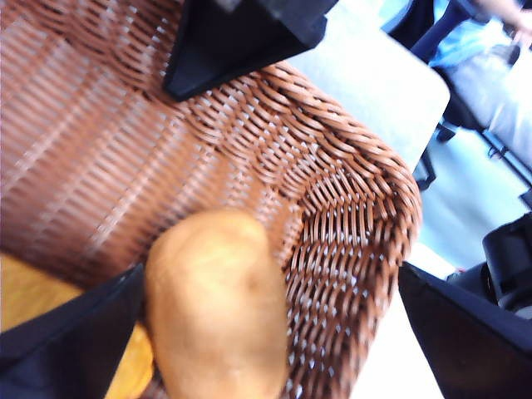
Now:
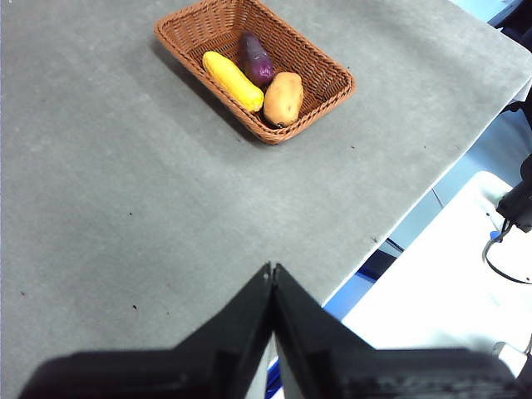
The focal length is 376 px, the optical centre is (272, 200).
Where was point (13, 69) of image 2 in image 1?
out of view
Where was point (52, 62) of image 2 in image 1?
out of view
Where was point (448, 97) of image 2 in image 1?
hidden
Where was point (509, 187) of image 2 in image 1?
[439, 273]
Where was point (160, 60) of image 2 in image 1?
out of view
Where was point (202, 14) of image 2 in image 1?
out of view
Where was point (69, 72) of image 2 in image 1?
out of view
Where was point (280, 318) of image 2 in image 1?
on the gripper
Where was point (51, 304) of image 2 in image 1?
out of view
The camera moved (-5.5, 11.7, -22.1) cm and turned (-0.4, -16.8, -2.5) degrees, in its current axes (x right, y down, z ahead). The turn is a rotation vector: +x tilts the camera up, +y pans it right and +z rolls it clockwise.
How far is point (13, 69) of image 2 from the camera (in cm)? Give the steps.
Match in image 1: out of view, so can't triangulate
Estimated depth ~ 58.2 cm
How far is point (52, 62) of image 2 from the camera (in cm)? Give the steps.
Match in image 1: out of view, so can't triangulate
Estimated depth ~ 59.9 cm
